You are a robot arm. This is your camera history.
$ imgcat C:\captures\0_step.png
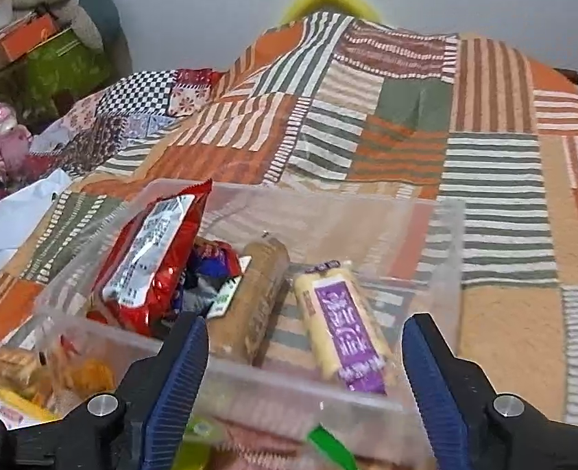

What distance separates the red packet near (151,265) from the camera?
0.254 metres

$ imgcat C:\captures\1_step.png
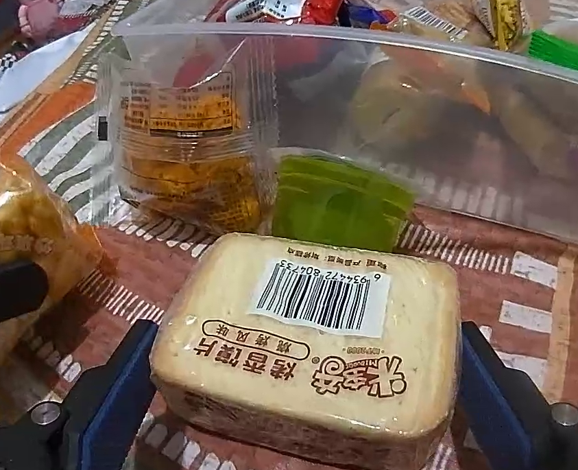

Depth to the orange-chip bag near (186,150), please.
0.146 metres

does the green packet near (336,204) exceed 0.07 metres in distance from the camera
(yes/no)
Yes

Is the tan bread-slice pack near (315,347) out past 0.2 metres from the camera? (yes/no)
No

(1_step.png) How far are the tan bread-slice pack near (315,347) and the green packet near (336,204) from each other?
0.058 metres

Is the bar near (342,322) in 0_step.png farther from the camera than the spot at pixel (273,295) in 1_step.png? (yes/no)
Yes

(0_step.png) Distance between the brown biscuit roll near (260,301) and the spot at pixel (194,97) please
0.836 metres

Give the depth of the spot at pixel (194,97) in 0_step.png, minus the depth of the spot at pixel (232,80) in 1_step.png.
0.849 metres

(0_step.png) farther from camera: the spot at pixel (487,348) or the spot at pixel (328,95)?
The spot at pixel (328,95)

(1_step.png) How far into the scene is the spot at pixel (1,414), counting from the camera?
0.125 metres

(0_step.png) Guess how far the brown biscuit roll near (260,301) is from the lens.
0.282 metres

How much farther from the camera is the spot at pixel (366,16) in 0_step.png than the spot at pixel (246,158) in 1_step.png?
1.176 metres

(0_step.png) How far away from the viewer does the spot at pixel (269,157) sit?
0.524 metres

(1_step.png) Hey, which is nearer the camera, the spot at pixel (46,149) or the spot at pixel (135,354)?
The spot at pixel (135,354)

